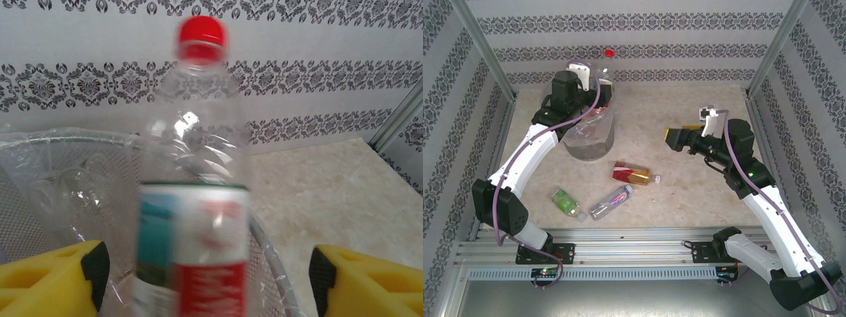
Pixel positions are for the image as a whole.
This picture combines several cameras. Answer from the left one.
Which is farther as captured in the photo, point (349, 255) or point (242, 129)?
point (242, 129)

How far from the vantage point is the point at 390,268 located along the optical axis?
72 millimetres

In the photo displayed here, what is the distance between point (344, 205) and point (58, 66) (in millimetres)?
586

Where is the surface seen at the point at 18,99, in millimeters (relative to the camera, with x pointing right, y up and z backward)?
(-259, 83, -353)

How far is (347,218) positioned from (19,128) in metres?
0.62

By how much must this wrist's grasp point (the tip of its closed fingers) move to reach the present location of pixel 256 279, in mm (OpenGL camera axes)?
(29, -38, -63)

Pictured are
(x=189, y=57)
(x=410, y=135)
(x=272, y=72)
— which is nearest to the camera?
(x=189, y=57)

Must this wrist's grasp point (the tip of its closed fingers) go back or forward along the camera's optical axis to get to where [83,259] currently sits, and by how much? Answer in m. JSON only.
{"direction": "back", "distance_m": 0.017}

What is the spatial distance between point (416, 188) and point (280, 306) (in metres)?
0.77

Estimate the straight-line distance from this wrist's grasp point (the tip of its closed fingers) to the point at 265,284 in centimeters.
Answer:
7.5

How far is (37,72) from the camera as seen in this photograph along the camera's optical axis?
0.34 meters

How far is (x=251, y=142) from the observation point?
1.935ft

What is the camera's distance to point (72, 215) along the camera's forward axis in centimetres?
25.9

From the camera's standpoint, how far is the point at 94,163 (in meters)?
0.23

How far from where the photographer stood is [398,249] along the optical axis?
506mm

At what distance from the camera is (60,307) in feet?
0.21

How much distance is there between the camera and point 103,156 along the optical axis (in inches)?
8.73

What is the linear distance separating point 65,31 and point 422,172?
0.85 m

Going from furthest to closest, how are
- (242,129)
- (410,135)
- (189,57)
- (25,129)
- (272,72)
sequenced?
(410,135) → (242,129) → (272,72) → (25,129) → (189,57)

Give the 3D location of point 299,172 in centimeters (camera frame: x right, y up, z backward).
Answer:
(21.6, -2.8, -61.0)

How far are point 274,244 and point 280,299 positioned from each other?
35.1 cm

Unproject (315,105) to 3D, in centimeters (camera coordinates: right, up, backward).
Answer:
(24.1, 12.3, -57.4)

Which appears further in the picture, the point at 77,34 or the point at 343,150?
the point at 343,150

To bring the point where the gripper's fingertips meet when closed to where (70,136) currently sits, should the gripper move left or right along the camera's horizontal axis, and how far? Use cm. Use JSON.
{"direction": "left", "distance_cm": 10.4}

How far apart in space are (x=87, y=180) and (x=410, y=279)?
0.778ft

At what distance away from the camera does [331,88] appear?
551 millimetres

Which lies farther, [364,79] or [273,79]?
[364,79]
